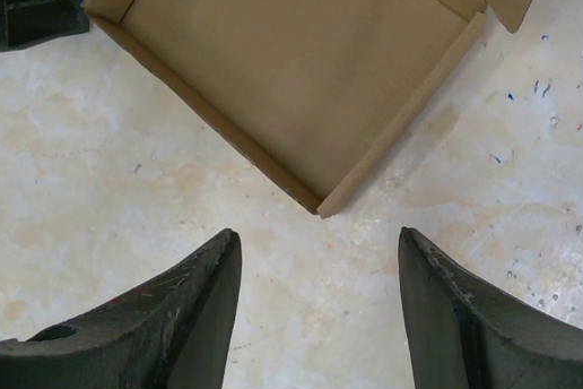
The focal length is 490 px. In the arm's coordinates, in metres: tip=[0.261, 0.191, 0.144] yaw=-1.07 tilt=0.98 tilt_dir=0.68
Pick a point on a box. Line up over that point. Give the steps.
Box: pixel (297, 5)
Where the gripper would land: (384, 228)
Error right in the image ≈ -0.050 m
Error up in the image ≈ 0.133 m
Image right, in the arm's axes = (cos(yaw), sin(yaw)) = (cos(-1.07), sin(-1.07)) = (0.480, -0.877)
Image up, in the arm's axes = (-sin(yaw), cos(yaw)) = (0.877, 0.480)
Move = error right × image right + error up × image up = -0.050 × (0.480, -0.877) + 0.133 × (0.877, 0.480) = (0.093, 0.108) m
Target = tip + move = (0.261, 0.191) + (0.093, 0.108) = (0.354, 0.299) m
Length of the move = √(0.093² + 0.108²) = 0.143 m
Lined up already (within 0.02 m)? 0.143 ≥ 0.02, so no
